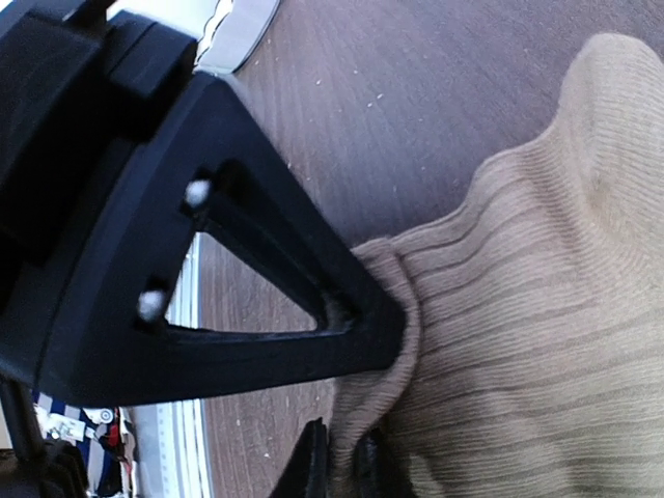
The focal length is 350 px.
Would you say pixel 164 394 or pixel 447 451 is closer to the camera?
pixel 164 394

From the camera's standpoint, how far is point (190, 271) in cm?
27.9

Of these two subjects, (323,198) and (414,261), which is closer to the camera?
(414,261)

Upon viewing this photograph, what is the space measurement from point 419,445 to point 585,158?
0.264 feet

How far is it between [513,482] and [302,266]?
7.1 centimetres

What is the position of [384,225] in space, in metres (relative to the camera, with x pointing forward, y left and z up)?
(0.113, -0.015, 0.007)

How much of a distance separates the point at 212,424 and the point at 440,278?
179mm

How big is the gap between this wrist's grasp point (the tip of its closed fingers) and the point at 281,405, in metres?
0.053

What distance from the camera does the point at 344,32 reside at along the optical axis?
0.164 meters

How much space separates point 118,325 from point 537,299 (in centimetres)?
7.9

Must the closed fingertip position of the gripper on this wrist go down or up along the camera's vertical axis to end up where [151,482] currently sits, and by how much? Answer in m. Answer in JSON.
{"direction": "down", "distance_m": 0.209}

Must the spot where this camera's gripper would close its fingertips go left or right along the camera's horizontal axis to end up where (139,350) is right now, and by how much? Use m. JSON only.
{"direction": "left", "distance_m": 0.032}

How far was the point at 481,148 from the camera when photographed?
8.9cm

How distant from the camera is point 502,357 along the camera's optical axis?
70 mm

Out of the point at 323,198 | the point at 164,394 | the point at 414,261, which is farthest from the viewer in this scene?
the point at 323,198

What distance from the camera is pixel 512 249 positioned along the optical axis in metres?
0.073

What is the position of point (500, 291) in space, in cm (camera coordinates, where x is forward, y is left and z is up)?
(7.4, -3.7, -1.0)

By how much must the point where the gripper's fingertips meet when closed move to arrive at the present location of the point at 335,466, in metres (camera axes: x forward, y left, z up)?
(-0.016, 0.002, 0.000)

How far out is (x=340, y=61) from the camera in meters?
0.160

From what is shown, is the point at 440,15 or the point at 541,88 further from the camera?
the point at 440,15

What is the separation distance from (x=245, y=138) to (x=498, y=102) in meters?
0.070

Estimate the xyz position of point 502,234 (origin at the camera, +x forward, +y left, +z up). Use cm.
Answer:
(7.5, -3.8, 0.3)

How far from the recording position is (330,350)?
75 millimetres

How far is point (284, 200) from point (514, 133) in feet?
0.202

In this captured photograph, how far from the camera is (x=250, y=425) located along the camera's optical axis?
6.09 inches

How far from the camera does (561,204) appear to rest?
0.219 feet

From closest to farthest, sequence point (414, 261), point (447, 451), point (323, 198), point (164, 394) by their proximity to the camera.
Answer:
point (164, 394) < point (447, 451) < point (414, 261) < point (323, 198)
